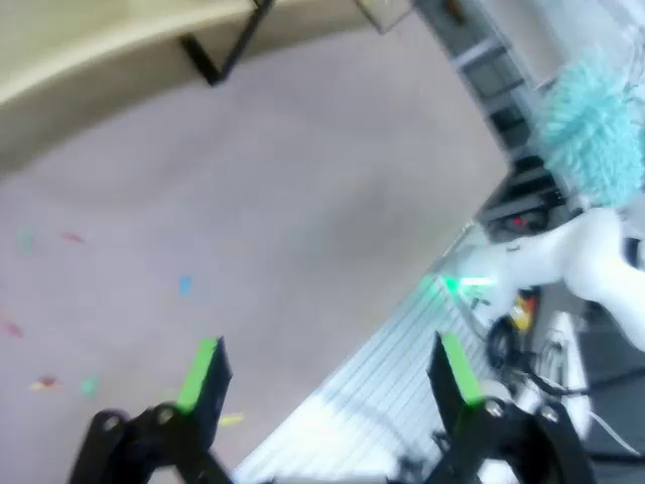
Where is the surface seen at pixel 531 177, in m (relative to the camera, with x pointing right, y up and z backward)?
(1.105, 0.366, -1.692)

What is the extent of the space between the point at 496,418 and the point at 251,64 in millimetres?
554

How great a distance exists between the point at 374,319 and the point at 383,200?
190 mm

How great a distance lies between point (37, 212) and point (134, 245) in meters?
0.126

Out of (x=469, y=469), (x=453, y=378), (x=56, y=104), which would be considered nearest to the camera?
(x=469, y=469)

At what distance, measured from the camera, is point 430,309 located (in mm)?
773

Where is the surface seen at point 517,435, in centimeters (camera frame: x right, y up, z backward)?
(5.4, -5.2, -8.2)

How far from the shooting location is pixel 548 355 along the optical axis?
88.0cm

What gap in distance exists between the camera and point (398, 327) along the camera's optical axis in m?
0.718

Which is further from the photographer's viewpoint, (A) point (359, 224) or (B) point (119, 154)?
(A) point (359, 224)

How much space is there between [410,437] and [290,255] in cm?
50.3

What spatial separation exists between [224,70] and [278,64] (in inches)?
4.99

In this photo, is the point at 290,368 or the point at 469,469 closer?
the point at 469,469

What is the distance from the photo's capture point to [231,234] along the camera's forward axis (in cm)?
44.0

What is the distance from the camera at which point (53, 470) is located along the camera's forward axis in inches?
10.40

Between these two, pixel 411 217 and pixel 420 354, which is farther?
pixel 420 354

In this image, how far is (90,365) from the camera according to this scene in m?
0.322

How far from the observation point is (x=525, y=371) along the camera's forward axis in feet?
2.763

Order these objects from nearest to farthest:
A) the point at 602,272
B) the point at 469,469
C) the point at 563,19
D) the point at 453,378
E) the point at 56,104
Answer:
the point at 469,469 → the point at 453,378 → the point at 56,104 → the point at 602,272 → the point at 563,19

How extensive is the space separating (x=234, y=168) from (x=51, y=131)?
24.7 cm

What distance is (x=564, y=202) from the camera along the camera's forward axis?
1547mm

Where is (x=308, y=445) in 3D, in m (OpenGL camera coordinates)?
(-0.023, -0.345, -0.575)

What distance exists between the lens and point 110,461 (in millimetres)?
72
